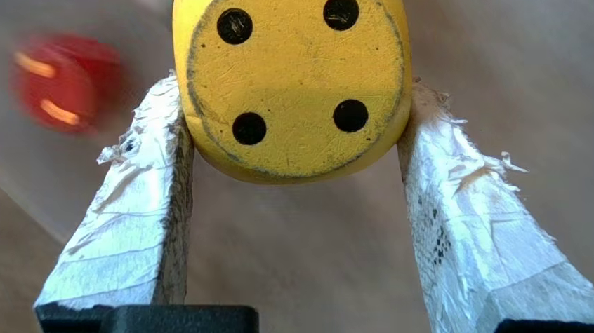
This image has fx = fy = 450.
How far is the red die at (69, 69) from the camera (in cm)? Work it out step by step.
True size ≈ 6.3 cm
Endpoints: (68, 34), (71, 133)
Size in the image = √((71 - 68)² + (133 - 34)²) = 99 px
Distance from the camera = focal length · true size / size in the image = 450 · 6.3 / 99 = 28.6 cm
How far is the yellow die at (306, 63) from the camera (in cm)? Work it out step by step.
True size ≈ 5.4 cm
Endpoints: (178, 82), (410, 49)
Size in the image = √((410 - 178)² + (82 - 49)²) = 234 px
Distance from the camera = focal length · true size / size in the image = 450 · 5.4 / 234 = 10.4 cm
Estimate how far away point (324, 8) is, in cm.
10.3
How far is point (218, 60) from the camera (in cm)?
10.5
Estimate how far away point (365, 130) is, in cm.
10.7
